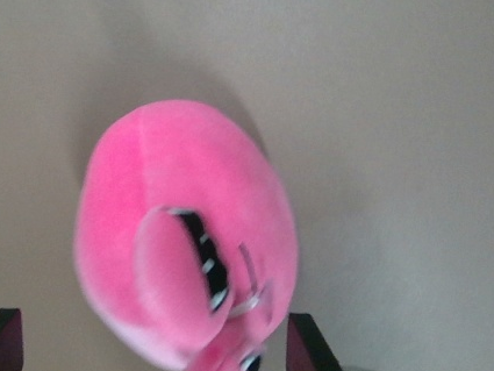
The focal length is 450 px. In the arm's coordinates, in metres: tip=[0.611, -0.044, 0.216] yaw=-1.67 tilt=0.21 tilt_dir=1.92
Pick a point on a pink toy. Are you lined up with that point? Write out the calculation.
Pink toy: pixel (186, 251)
Where the gripper would land: (167, 314)
Offset right in the image ≈ 0.006 m
Offset up in the image ≈ 0.022 m
Image right, in the arm's axes = (cos(yaw), sin(yaw)) = (cos(-1.67), sin(-1.67)) = (-0.099, -0.995)
Image up, in the arm's axes = (-sin(yaw), cos(yaw)) = (0.995, -0.099)
Move = offset right · image right + offset up · image up = 0.006 · (-0.099, -0.995) + 0.022 · (0.995, -0.099) = (0.021, -0.008) m
Target = tip + move = (0.611, -0.044) + (0.021, -0.008) = (0.632, -0.052) m
Distance to move = √(0.021² + (-0.008)²) = 0.022 m
Lined up (within 0.02 m)? 0.022 ≥ 0.02, so no
